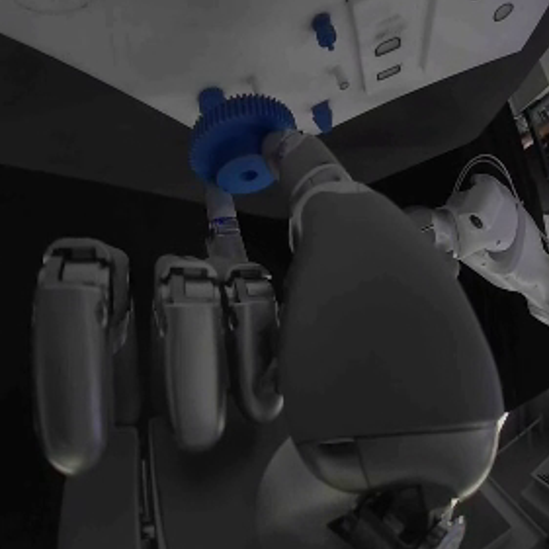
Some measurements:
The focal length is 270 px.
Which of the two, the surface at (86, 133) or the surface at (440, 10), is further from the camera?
The surface at (86, 133).
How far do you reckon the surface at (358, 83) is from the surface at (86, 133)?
10.2 inches.
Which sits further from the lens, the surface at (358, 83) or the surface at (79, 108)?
The surface at (358, 83).
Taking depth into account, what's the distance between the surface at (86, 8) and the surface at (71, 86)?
2.4 inches.
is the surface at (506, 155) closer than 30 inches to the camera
No.
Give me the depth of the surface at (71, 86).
5.1 inches.
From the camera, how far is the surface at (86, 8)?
3.4 inches.
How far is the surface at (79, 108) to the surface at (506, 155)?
67.4 inches.
